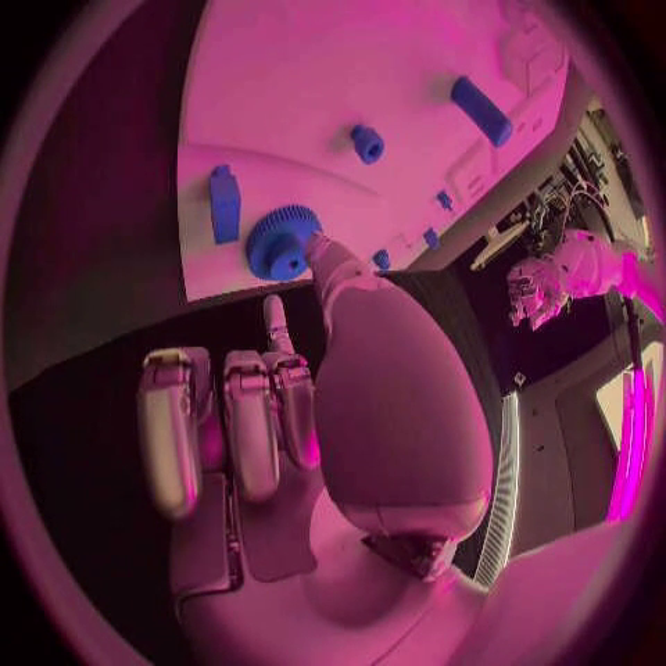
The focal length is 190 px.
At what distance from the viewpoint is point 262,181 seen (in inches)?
3.40

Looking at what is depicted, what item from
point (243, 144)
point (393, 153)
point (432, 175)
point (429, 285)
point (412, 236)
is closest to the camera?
point (243, 144)

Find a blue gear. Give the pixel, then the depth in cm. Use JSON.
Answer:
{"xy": [282, 240], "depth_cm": 11.9}

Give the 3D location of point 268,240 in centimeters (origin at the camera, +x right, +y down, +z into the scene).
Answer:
(-4.0, -5.0, 11.6)

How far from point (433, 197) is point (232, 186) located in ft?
0.714

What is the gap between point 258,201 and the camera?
9.7 centimetres

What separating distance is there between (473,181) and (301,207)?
22.1 cm

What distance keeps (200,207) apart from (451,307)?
1.861 m

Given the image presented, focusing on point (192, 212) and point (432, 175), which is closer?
point (192, 212)

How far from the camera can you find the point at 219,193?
62 millimetres

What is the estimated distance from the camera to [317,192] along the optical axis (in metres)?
0.111

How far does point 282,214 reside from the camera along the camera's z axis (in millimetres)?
110

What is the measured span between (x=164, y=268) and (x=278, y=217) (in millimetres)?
87

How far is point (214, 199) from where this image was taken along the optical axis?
2.39 inches

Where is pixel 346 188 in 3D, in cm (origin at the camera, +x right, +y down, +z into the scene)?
(1.3, -8.3, 11.8)

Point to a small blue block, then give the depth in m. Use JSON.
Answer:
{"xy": [224, 201], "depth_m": 0.062}

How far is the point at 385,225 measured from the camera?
7.50 inches

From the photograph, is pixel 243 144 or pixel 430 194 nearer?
pixel 243 144

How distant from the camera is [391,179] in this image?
126 millimetres
